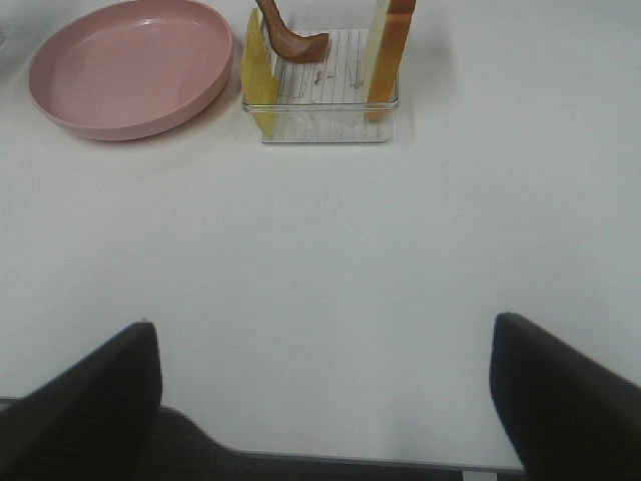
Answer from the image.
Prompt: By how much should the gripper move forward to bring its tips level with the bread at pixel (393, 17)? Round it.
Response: 30 cm in the pointing direction.

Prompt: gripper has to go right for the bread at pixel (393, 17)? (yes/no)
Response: yes

